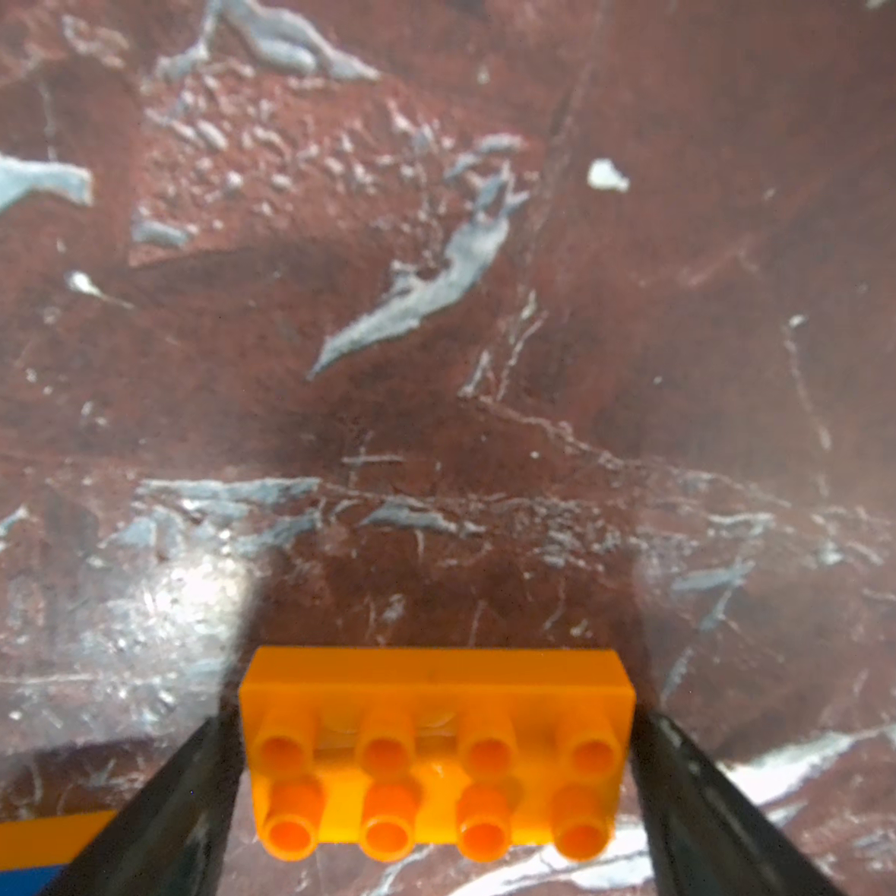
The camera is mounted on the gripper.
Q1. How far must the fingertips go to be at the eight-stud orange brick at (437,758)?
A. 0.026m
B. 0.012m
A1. B

